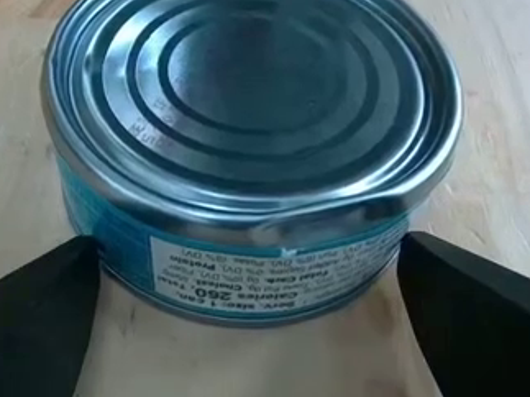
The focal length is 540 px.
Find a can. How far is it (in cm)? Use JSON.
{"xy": [251, 87], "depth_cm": 10.4}
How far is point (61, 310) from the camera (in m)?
0.09
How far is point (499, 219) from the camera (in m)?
0.13
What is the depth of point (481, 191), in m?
0.14
